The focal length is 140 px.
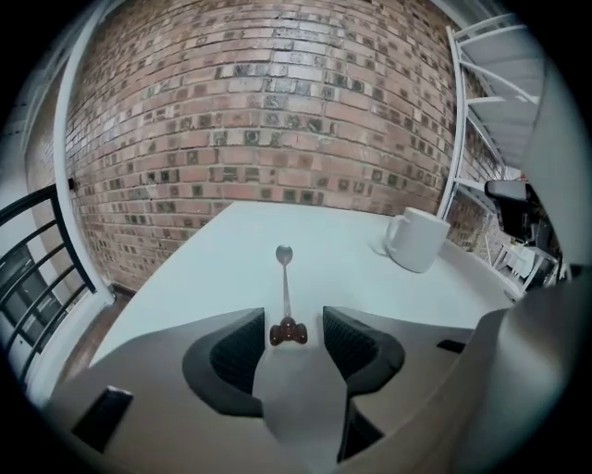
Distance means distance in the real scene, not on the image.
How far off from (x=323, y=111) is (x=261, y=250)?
0.470 metres

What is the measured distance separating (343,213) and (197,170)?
537mm

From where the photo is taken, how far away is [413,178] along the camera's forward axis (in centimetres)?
47.5

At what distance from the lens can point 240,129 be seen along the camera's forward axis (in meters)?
0.366

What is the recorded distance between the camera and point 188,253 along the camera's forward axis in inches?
7.00

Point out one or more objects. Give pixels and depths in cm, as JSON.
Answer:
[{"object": "cup", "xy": [419, 238], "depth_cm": 17.3}, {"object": "white table", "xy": [352, 277], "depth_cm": 17.9}, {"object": "spoon", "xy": [284, 294], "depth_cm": 14.3}, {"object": "brick wall", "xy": [277, 120], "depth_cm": 36.6}]

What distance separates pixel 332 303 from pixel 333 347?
53 millimetres

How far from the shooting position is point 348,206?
516mm

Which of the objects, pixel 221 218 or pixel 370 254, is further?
pixel 221 218

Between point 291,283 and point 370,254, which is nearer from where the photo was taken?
point 291,283

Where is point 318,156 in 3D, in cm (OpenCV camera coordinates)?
(7.3, -26.2, 42.7)

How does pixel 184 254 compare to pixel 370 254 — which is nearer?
pixel 184 254

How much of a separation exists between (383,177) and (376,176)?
3.1 centimetres

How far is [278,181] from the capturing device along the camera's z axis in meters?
0.455

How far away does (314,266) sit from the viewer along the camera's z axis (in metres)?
0.193

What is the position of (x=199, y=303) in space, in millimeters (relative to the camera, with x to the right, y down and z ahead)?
(-96, 67, 114)

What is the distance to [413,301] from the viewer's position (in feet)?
0.462

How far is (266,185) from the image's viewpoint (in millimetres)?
458
